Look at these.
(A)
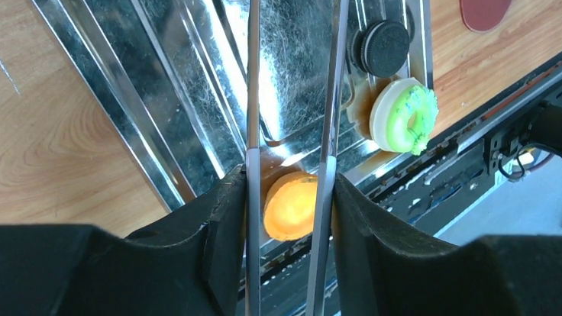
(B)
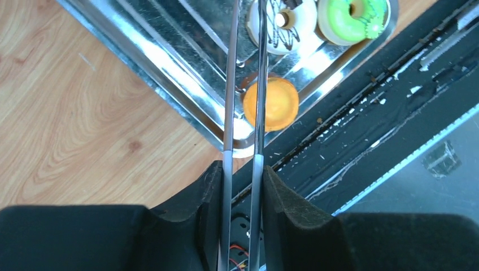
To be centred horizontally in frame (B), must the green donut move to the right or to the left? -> left
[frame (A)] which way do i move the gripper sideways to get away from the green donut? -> left
